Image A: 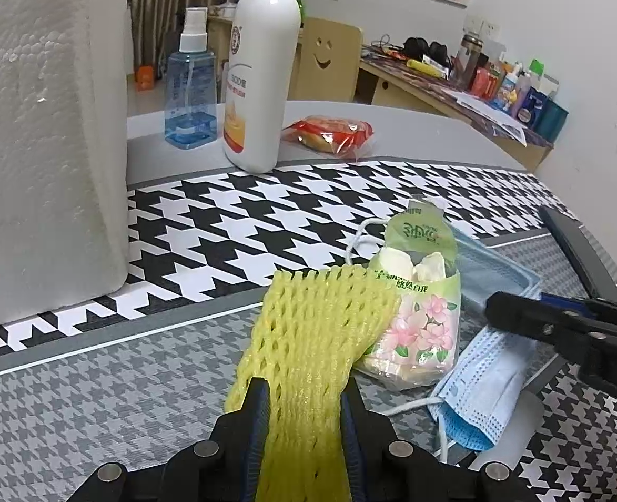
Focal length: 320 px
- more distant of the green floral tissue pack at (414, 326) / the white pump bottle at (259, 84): The white pump bottle
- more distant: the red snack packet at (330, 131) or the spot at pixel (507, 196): The spot at pixel (507, 196)
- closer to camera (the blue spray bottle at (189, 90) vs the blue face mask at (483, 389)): The blue face mask
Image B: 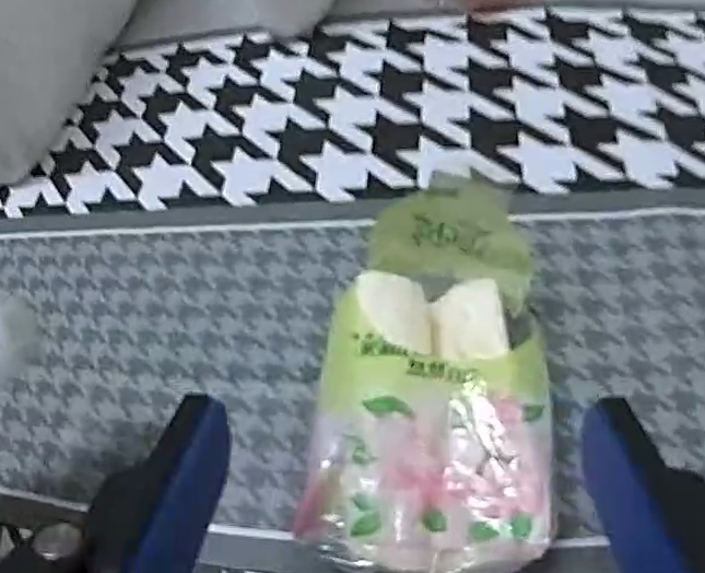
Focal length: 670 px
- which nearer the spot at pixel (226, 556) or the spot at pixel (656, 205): The spot at pixel (226, 556)
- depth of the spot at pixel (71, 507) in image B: 6.8 inches
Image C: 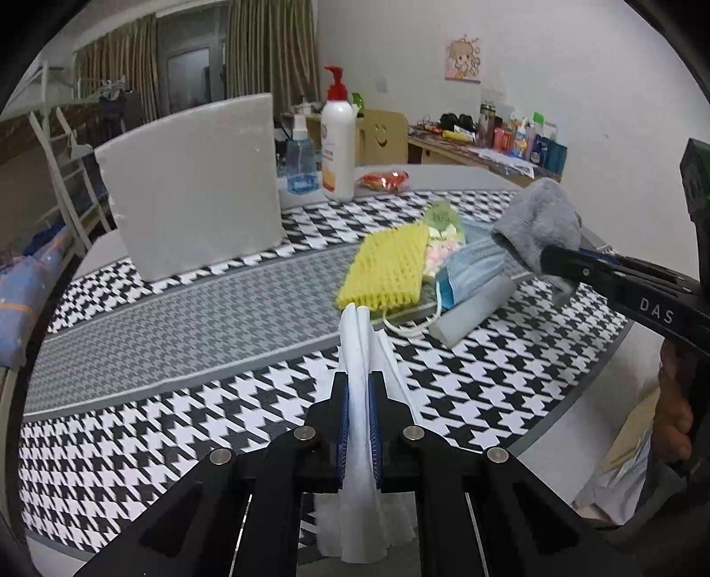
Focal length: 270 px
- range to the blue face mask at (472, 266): 8.1 inches
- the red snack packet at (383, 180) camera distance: 15.4 inches
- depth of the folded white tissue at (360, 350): 4.8 inches
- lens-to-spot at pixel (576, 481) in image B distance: 6.0 inches
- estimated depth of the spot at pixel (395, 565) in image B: 5.0 inches
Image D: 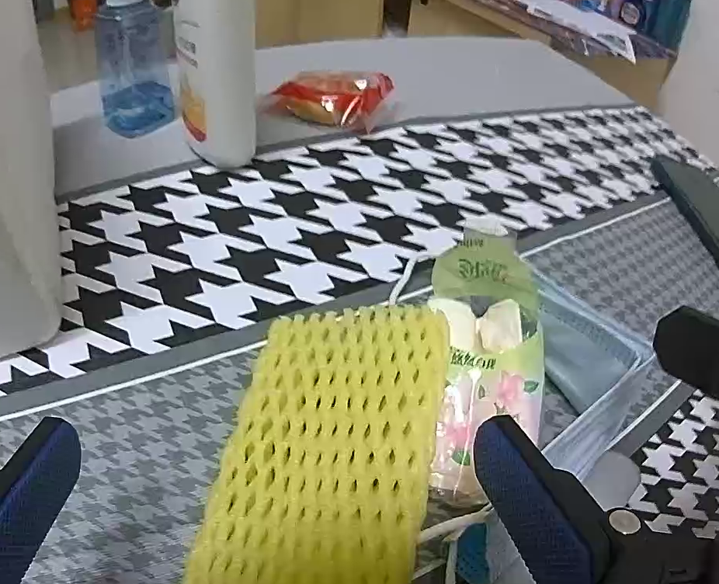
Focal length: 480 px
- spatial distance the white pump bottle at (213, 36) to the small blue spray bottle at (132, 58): 3.1 inches
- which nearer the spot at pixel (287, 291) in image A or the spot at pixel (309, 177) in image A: The spot at pixel (287, 291) in image A
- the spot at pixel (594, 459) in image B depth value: 4.3 inches
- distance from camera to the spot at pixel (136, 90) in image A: 98.2 inches
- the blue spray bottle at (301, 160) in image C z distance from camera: 14.1 inches
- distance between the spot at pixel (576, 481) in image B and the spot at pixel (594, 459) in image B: 1.9 inches
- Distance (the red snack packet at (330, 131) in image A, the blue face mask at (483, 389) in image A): 9.5 inches
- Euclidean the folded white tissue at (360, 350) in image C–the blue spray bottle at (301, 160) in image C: 13.6 inches
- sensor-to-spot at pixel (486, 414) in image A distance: 4.4 inches
